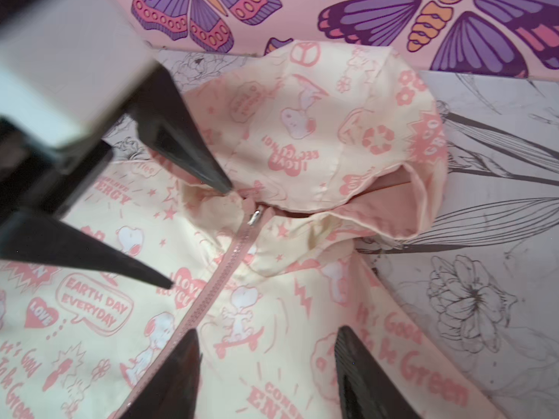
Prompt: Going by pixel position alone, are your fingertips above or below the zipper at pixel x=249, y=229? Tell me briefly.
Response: In the photo, the fingertips are below the zipper at pixel x=249, y=229.

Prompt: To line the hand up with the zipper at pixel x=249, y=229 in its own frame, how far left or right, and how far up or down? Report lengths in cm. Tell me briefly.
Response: Shift 1.9 centimeters left and 4.2 centimeters down.

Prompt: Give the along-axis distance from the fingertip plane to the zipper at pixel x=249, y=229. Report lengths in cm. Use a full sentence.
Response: The axial distance from the jaws to the zipper at pixel x=249, y=229 is 13.7 centimeters.

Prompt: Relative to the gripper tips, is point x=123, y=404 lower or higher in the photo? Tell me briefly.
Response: In the photo, point x=123, y=404 appears lower than the gripper tips.

